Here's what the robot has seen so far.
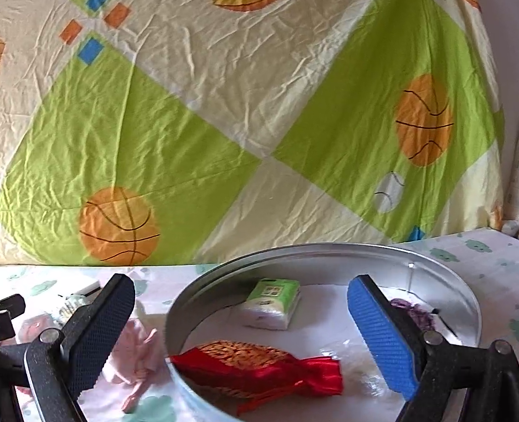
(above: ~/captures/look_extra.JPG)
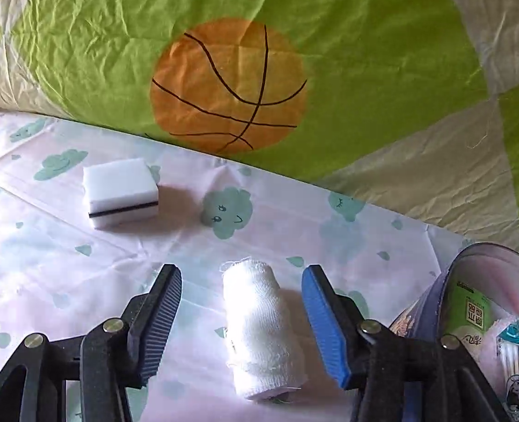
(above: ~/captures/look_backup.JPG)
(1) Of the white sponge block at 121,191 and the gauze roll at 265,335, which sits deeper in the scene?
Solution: white sponge block
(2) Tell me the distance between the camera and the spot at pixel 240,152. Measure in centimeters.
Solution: 29.1
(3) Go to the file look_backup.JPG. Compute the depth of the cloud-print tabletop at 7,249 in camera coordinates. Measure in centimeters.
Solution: 14.7
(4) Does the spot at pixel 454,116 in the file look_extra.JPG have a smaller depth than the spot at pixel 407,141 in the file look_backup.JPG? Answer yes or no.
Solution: no
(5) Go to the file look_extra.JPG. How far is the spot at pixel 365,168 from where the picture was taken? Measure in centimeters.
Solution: 44.3
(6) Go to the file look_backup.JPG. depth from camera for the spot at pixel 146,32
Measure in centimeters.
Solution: 20.1
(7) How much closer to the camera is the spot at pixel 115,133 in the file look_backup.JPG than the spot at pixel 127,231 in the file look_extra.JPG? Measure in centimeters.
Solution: 12.7
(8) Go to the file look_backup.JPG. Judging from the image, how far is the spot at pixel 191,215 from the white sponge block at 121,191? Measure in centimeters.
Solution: 6.2
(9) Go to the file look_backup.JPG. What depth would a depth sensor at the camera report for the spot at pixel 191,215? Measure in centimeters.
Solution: 23.0
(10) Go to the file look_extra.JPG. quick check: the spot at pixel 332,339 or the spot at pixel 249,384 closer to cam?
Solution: spot at pixel 249,384
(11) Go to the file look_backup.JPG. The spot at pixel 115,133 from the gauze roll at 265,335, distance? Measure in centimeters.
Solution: 28.3
